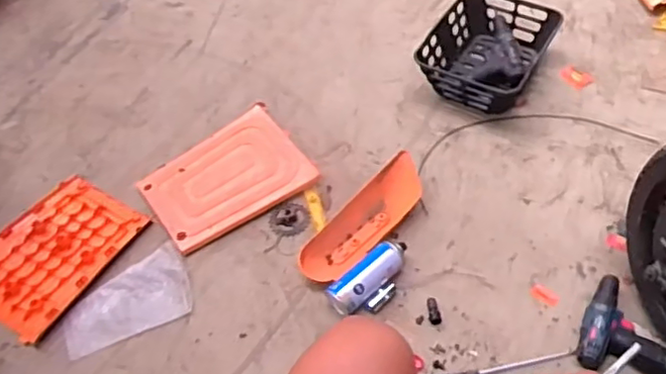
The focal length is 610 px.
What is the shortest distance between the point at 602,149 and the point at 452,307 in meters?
0.551

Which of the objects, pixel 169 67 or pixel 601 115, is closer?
pixel 601 115

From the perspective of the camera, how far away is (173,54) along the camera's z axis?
5.580ft

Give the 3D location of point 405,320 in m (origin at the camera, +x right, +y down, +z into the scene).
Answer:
(0.144, 0.262, 1.169)

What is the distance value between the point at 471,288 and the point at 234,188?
569 millimetres

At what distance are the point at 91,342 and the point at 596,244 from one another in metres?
1.016

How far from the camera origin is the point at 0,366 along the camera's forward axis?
46.31 inches

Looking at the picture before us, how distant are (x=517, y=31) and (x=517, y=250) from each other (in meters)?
0.670

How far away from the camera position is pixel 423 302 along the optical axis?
1180mm

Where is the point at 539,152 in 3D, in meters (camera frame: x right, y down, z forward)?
(0.486, -0.082, 1.399)

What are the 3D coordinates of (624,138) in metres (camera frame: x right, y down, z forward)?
(0.684, -0.114, 1.375)

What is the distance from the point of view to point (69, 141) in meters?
1.532

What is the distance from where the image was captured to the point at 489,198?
4.371 ft

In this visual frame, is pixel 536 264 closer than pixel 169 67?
Yes

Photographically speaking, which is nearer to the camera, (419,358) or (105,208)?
(419,358)

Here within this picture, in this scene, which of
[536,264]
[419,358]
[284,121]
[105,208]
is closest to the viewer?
[419,358]

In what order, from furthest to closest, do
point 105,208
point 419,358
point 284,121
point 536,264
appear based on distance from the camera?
point 284,121 → point 105,208 → point 536,264 → point 419,358

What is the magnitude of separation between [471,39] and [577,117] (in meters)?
0.362

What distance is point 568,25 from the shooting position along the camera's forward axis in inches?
66.46

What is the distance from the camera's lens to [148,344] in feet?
3.941

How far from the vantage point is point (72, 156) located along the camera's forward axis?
1.510 meters

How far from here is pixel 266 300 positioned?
1.221 metres

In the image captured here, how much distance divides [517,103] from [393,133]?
1.069ft
